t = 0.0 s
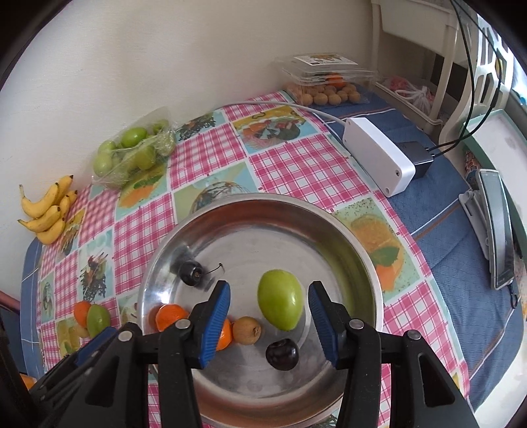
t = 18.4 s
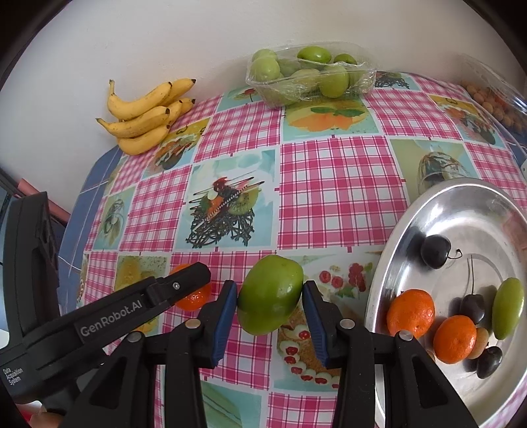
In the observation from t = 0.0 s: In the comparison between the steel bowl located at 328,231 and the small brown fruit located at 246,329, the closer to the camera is the small brown fruit.
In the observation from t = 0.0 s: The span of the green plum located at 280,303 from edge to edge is 3.8 centimetres.
